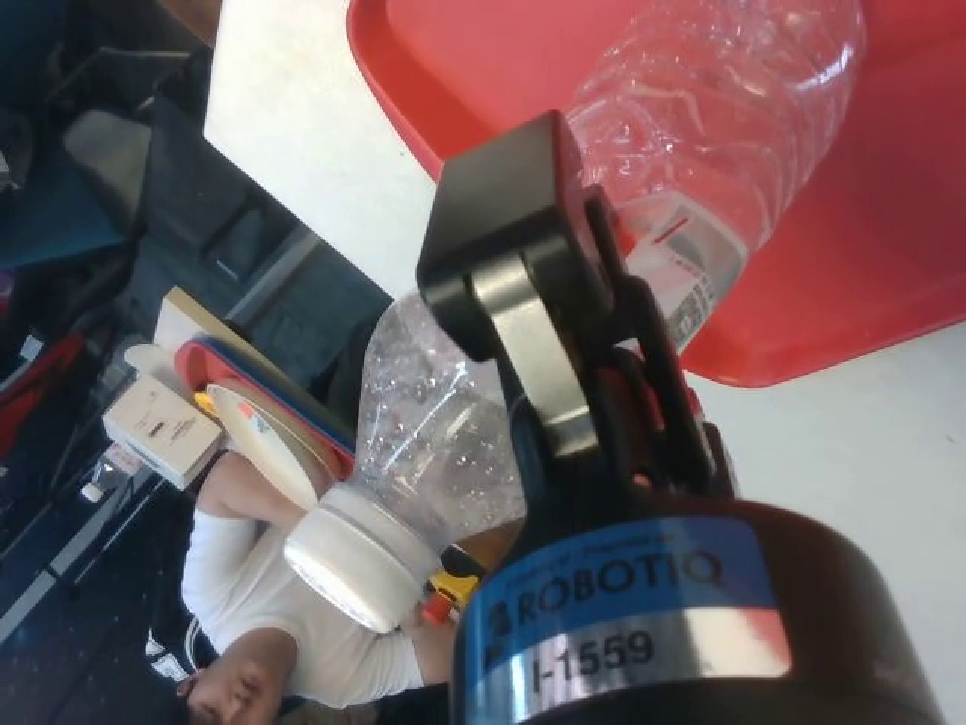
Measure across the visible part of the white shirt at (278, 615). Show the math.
Real size: about 49.7 cm
Edge pixels: (191, 542), (377, 699)
Size in pixels = sqrt((377 - 191)^2 + (699 - 542)^2) = 243 px
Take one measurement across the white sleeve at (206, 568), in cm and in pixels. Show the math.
Real size: about 10.4 cm
Edge pixels: (184, 564), (238, 576)
Size in pixels = sqrt((238 - 184)^2 + (576 - 564)^2) = 55 px
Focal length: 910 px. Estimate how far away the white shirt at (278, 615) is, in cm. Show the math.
Depth = focal length * real size / size in pixels = 910 * 49.7 / 243 = 186.1 cm
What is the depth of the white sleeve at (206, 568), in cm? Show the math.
Depth = focal length * real size / size in pixels = 910 * 10.4 / 55 = 172.1 cm
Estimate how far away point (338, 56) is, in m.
0.462
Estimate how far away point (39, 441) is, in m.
3.776
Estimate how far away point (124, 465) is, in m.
1.568
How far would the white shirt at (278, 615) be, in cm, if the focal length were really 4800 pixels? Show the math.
Depth = focal length * real size / size in pixels = 4800 * 49.7 / 243 = 981.7 cm
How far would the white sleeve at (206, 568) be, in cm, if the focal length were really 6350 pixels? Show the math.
Depth = focal length * real size / size in pixels = 6350 * 10.4 / 55 = 1200.7 cm
